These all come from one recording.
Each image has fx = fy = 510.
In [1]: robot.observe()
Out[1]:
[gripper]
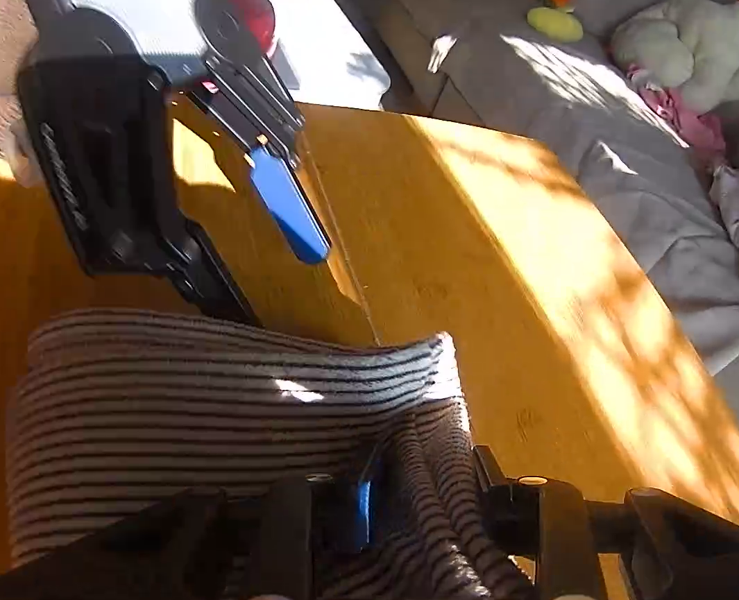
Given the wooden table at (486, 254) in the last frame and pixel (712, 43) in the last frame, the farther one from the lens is pixel (712, 43) in the last frame.
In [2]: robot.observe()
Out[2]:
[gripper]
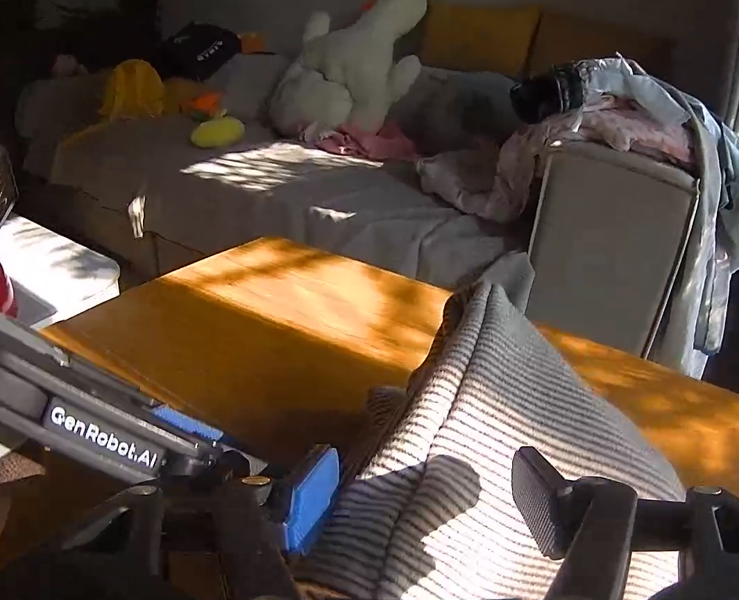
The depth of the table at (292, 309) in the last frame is 43 cm.
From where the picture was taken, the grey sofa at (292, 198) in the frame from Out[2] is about 106 cm away.
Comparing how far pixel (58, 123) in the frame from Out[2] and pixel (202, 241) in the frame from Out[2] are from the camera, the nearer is pixel (202, 241) in the frame from Out[2].
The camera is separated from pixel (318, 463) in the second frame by 12 cm.
